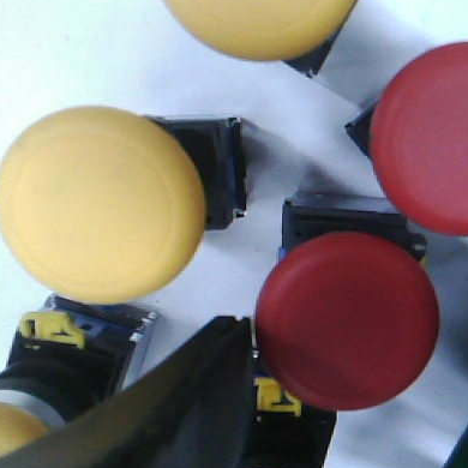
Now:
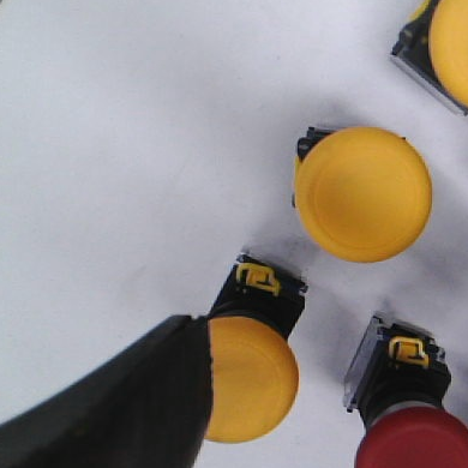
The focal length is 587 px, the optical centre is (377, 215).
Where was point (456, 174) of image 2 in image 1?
[327, 155]
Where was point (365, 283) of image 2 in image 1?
[235, 308]
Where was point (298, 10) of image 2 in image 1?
out of view
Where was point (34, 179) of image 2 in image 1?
out of view
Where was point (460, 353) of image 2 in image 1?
hidden
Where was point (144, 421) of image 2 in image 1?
on the gripper
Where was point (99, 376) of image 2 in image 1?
on the gripper
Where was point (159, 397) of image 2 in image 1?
on the gripper
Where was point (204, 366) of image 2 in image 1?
on the gripper
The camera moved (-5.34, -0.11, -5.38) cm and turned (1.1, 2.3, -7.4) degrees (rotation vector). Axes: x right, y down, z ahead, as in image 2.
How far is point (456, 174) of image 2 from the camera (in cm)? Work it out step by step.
Same point in image 1: (327, 155)
Lens distortion: small
With the camera's turn undone = (327, 155) rotated by (-1.1, -2.3, 7.4) degrees = (311, 159)
Disparity in x = 311 - 456 = -145 px
Pixels from centre = 311 - 377 = -66 px
Depth = (focal length * move right - pixels from centre * move ahead) / disparity = (587 * (-5.34) - (-66) * (-5.38)) / (-145) = (-3134.58 - 355.08) / (-145) = -3489.66 / (-145) = 24.1 cm
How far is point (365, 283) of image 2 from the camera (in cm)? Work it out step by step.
Same point in image 1: (235, 308)
Lens distortion: small
With the camera's turn undone = (235, 308) rotated by (-1.1, -2.3, 7.4) degrees = (198, 300)
Disparity in x = 198 - 365 = -167 px
Pixels from centre = 198 - 377 = -179 px
Depth = (focal length * move right - pixels from centre * move ahead) / disparity = (587 * (-5.34) - (-179) * (-5.38)) / (-167) = (-3134.58 - 963.02) / (-167) = -4097.6 / (-167) = 24.5 cm
